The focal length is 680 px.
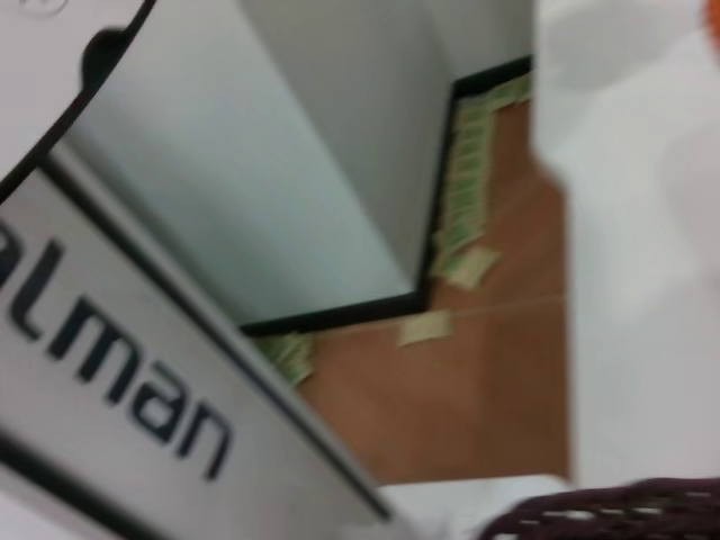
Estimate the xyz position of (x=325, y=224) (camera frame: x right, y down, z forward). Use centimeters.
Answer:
(-7.6, -8.6, 123.4)

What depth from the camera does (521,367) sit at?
1.15m

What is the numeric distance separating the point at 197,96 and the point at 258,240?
329 millimetres

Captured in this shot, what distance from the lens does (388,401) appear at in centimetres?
124.7

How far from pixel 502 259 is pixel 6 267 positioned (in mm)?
1094

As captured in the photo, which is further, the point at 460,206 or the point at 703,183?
the point at 460,206

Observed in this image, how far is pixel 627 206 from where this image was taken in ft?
1.31

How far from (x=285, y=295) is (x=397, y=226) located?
289mm

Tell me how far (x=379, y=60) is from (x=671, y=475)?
1123 mm

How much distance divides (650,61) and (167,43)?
714 millimetres

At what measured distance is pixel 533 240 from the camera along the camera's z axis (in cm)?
132.6

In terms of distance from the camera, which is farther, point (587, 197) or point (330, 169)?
point (330, 169)

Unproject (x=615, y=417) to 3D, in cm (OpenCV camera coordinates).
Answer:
(11.5, 6.8, 31.9)

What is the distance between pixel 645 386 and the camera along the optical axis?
0.32 m

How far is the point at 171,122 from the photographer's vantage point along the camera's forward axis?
109.0 centimetres

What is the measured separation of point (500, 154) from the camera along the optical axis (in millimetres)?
1546

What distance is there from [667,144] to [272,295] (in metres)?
1.09

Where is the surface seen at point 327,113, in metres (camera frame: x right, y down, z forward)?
(-0.065, -0.259, 1.114)

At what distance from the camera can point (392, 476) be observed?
1.14 m

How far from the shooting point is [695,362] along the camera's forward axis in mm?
319

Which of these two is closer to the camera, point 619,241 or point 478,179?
point 619,241
